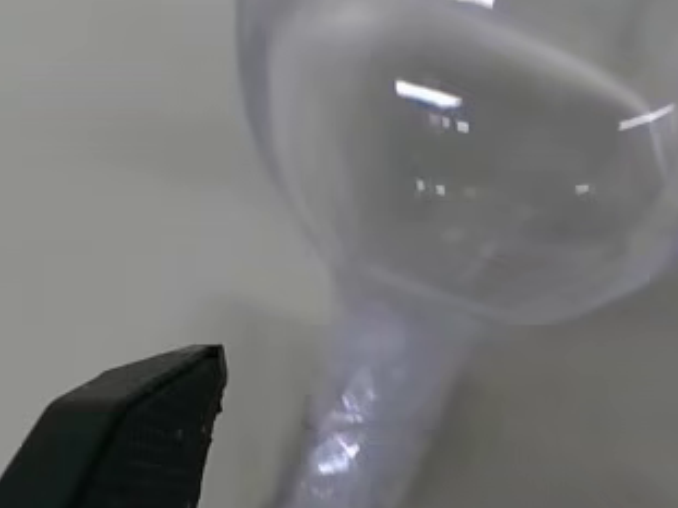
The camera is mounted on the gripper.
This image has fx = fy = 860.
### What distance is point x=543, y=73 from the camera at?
It's roughly 4.7 inches from the lens.

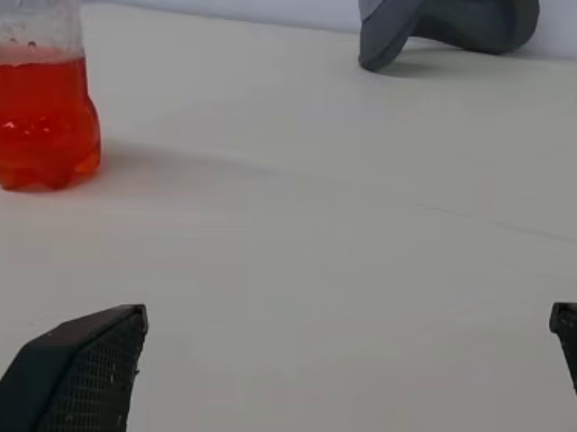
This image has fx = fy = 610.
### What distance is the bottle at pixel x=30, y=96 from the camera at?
It's roughly 11.5 inches from the lens.

